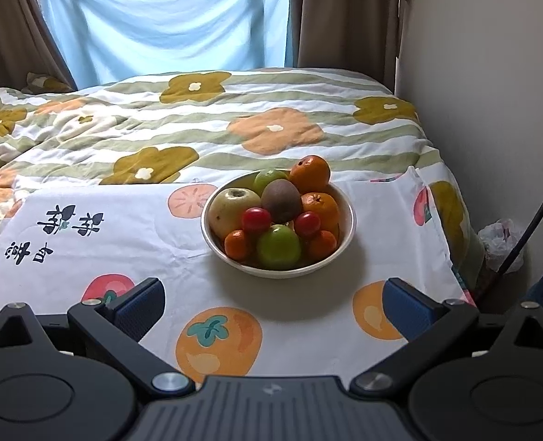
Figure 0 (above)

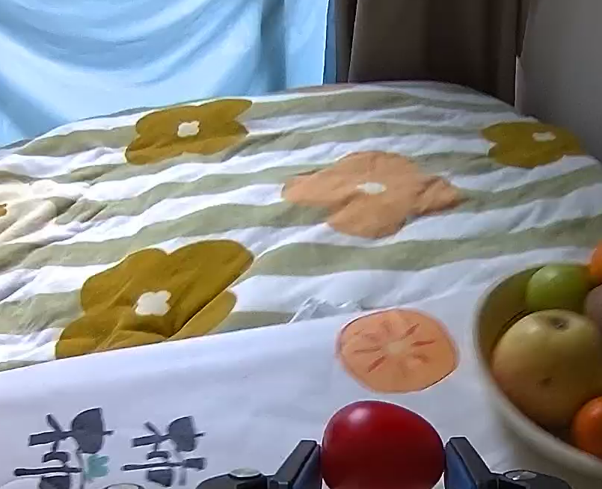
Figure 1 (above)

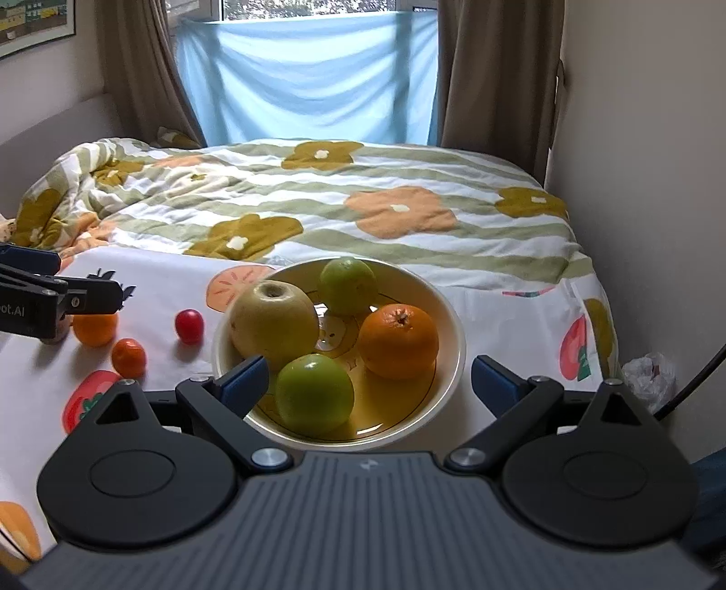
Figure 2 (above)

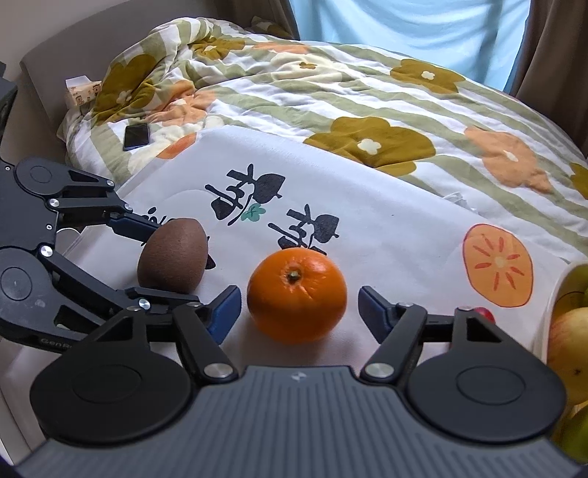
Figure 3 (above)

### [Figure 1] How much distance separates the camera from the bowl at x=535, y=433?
27.2 cm.

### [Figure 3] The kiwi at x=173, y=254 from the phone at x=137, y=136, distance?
68.7 cm.

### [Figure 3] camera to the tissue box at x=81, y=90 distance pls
66.7 cm.

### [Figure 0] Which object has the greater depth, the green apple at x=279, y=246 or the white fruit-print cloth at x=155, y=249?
The white fruit-print cloth.

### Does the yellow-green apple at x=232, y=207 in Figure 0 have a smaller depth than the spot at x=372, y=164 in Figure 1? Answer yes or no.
Yes.

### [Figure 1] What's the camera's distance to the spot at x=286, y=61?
160.4 cm.

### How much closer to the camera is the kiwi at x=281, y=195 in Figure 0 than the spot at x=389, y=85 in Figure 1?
96.5 cm.

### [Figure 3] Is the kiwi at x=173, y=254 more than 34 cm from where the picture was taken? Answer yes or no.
No.

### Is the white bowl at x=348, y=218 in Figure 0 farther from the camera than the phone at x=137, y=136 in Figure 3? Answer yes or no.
No.

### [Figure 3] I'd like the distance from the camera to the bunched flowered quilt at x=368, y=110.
67.4 cm.

